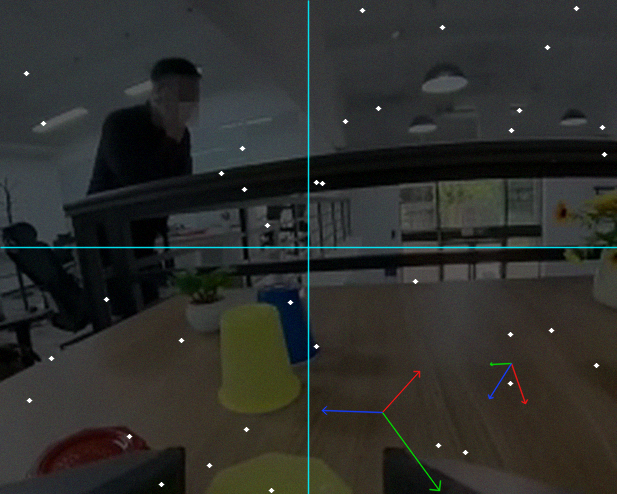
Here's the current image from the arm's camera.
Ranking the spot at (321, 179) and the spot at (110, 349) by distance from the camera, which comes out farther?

The spot at (321, 179).

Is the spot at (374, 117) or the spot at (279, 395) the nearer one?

The spot at (279, 395).

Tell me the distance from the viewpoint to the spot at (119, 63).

Around 182.5 in.

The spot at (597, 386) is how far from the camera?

Around 9.3 in.

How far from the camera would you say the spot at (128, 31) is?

Around 155.1 in.

